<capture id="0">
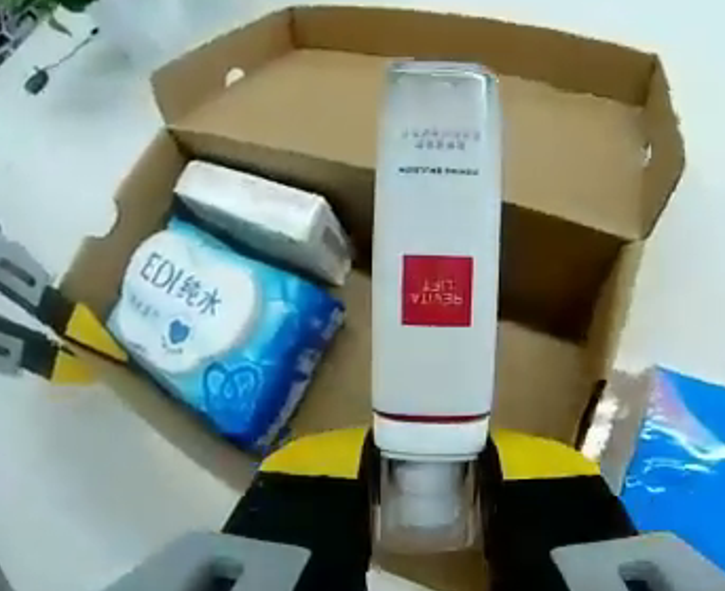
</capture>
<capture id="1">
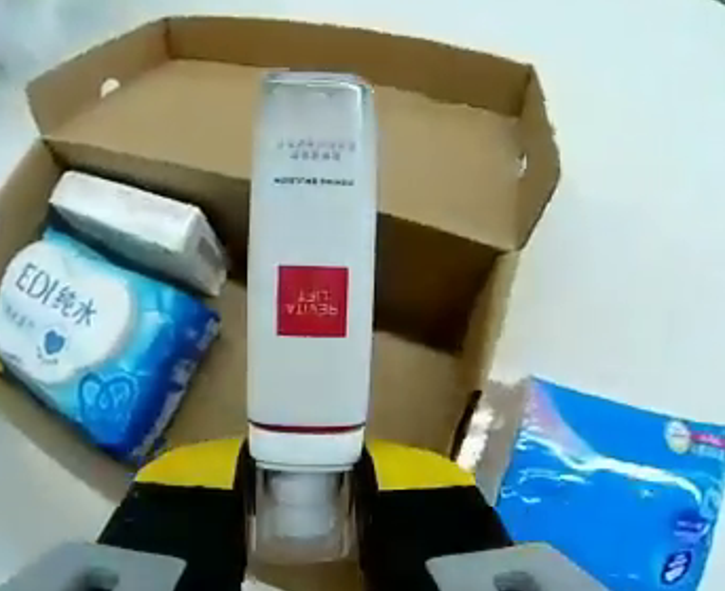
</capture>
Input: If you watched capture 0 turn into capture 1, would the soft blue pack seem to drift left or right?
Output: left
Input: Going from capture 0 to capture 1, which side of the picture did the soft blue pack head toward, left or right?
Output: left
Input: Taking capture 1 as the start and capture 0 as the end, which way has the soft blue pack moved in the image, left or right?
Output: right
